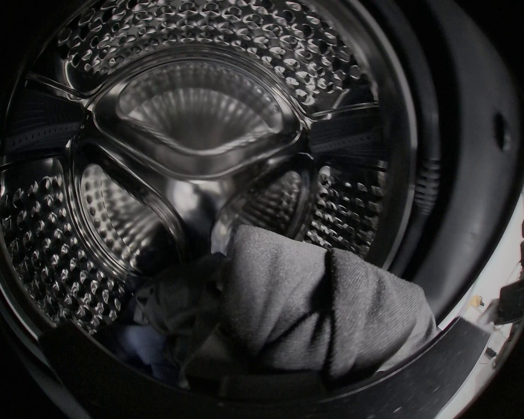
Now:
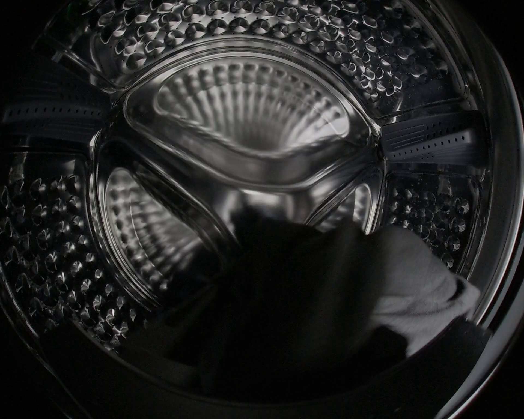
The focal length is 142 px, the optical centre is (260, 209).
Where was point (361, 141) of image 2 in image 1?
[291, 133]
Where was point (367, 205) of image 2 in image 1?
[297, 188]
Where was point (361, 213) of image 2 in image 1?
[292, 195]
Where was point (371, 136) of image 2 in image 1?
[302, 130]
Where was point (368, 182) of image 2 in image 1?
[297, 169]
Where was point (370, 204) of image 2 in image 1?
[301, 187]
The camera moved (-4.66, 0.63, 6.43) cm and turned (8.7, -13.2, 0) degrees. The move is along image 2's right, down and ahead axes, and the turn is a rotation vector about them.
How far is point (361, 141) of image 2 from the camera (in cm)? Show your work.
Same point in image 1: (291, 133)
Lens distortion: too large to triangulate
Depth ≈ 19.2 cm
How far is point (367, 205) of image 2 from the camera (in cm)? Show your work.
Same point in image 1: (297, 188)
Lens distortion: too large to triangulate
Depth ≈ 23.2 cm
